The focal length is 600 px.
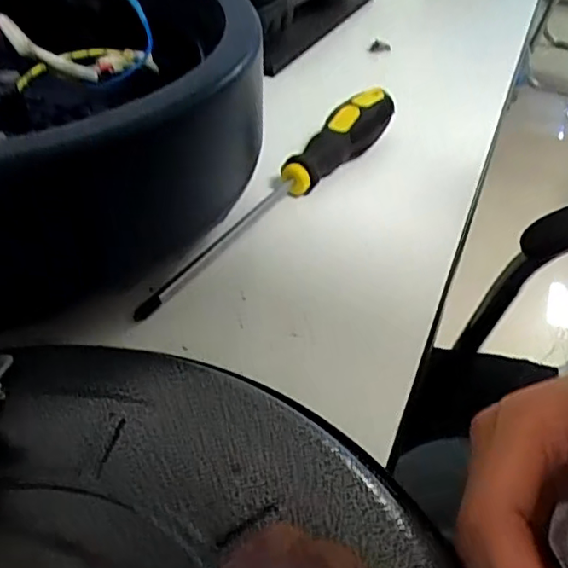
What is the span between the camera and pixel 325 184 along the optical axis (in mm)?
355

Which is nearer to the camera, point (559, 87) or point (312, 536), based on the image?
point (312, 536)

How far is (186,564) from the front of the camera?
5.93 inches

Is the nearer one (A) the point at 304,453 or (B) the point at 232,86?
(A) the point at 304,453

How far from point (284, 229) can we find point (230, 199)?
2.43 inches

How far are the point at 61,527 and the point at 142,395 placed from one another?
1.86 inches

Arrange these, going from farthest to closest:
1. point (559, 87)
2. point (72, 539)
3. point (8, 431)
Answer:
point (559, 87), point (8, 431), point (72, 539)

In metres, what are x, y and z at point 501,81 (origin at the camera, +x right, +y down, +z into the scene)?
(0.459, -0.428, 1.261)

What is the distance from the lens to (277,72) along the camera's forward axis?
46.2 centimetres

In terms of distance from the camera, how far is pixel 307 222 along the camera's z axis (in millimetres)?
343

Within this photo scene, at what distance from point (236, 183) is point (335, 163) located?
0.093 meters

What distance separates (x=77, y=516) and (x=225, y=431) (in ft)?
0.157

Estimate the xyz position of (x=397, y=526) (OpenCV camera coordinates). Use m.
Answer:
(0.031, 0.067, 0.166)

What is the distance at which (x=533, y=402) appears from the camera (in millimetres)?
193

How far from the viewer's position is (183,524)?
159mm

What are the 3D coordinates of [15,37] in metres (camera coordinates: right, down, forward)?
(-0.128, -0.118, 0.286)

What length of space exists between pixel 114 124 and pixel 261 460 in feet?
0.392

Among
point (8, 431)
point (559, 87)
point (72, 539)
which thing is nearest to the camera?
point (72, 539)

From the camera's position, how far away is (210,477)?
17.1 centimetres

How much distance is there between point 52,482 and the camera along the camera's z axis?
6.55 inches

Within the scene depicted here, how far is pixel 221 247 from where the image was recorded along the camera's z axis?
0.945 feet

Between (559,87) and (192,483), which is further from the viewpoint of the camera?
(559,87)

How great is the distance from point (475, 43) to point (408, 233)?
0.851 meters
